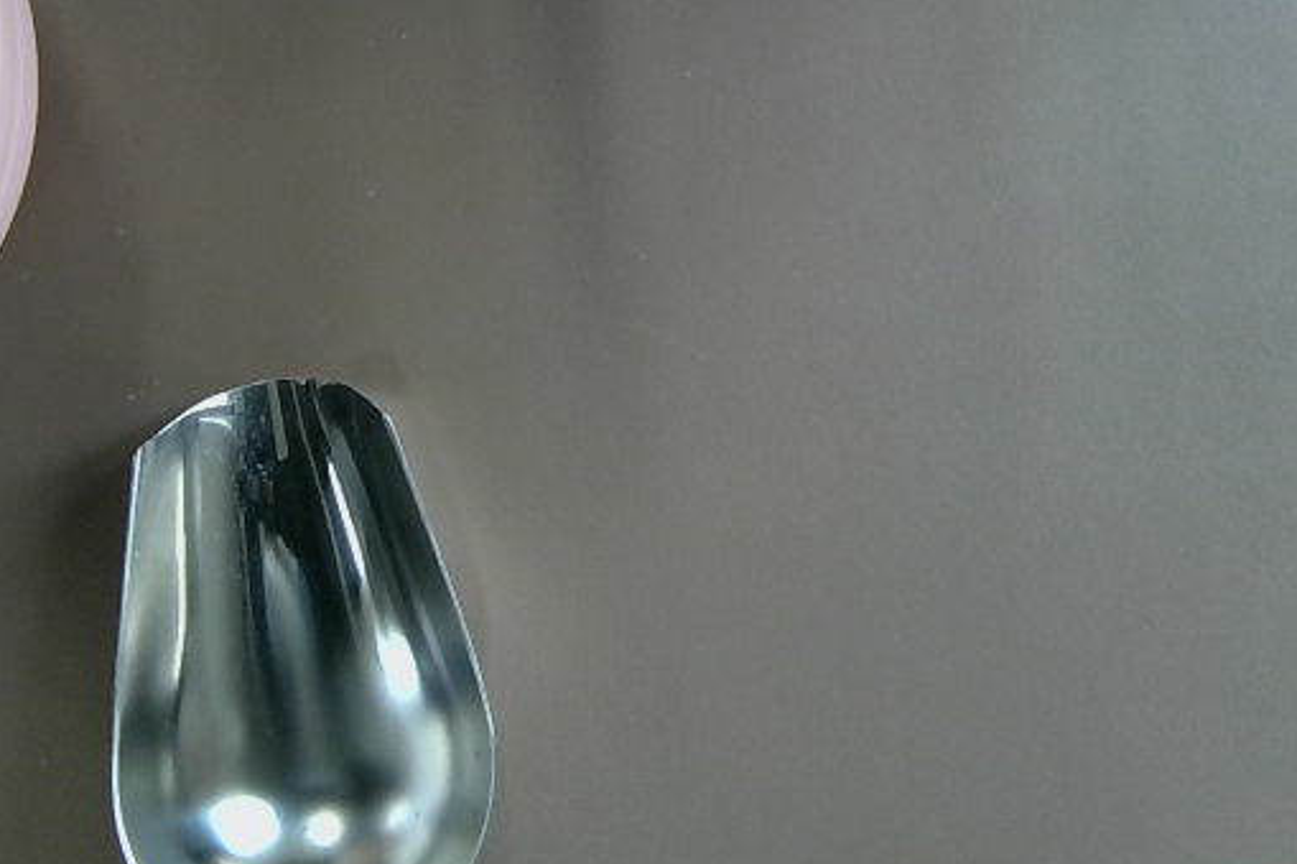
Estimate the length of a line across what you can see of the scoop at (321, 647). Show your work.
Real span ~ 9.1 cm
Edges: (118, 647), (470, 647)
Span in the image = 470 - 118 = 352 px
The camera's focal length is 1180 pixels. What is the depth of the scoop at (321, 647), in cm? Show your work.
Distance = focal length * real span / span in the image = 1180 * 9.1 / 352 = 30.5 cm
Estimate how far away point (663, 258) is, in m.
0.337
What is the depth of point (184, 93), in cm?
33.4
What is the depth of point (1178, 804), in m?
0.342
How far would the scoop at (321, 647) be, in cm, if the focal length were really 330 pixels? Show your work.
Distance = focal length * real span / span in the image = 330 * 9.1 / 352 = 8.5 cm
